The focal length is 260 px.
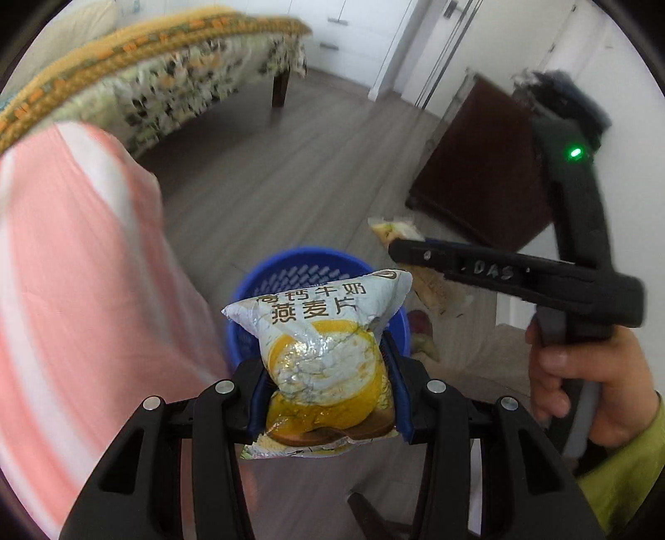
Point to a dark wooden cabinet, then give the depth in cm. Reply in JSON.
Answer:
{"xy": [478, 166], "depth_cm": 65.3}

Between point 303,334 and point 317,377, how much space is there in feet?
0.049

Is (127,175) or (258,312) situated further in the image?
(127,175)

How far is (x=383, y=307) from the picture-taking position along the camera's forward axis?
0.099m

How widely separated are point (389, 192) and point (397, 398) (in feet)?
3.069

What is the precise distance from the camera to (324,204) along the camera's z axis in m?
0.796

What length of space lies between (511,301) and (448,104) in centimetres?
164.0

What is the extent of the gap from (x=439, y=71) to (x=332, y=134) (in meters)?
1.210

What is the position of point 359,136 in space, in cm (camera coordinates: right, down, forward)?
(13.3, -68.2, 107.9)

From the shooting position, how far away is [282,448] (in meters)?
0.075

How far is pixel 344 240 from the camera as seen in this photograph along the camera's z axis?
0.746 meters

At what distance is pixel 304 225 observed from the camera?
2.409 feet

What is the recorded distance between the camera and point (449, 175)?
2.393ft

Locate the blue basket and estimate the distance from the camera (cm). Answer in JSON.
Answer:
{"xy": [291, 270], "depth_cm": 41.4}

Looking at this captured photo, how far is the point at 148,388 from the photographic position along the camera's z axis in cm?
8.5

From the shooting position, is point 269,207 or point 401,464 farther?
point 269,207

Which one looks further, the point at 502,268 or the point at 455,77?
the point at 455,77

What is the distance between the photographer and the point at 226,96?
64.8cm

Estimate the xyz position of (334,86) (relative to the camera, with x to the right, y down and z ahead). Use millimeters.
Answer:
(17, -1325, 1385)
